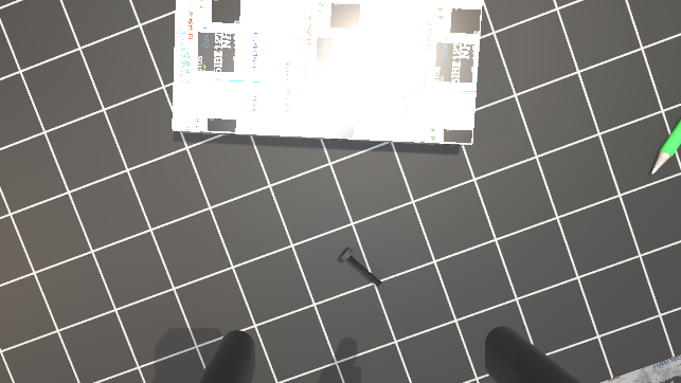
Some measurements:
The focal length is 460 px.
Q: How far should you strafe to line up with the book?
A: 0.007 meters left
Q: Along the gripper's forward direction, how far do the fingertips have left to the book?
A: roughly 0.183 meters
Q: Left or right of the claw is the surface at <571, 314>?
A: right
Q: Give the up/down error between the gripper's forward axis and the book, measured in the wrist camera view.
A: 0.155 meters up
Q: What vertical offset, in the gripper frame, lies between the surface at <179, 57> and the gripper's approach axis?
A: 0.140 meters up
Q: The bolt: how far in front of the fingers, along the direction the hand points?
A: roughly 0.210 meters
Q: What's the camera depth reading for the surface at <179, 57>?
A: roughly 0.327 meters
Q: Question for the scene: gripper goes 0.092 meters ahead in its facing direction — is the surface at <571, 314> still beyond it? Answer yes or no.
A: yes
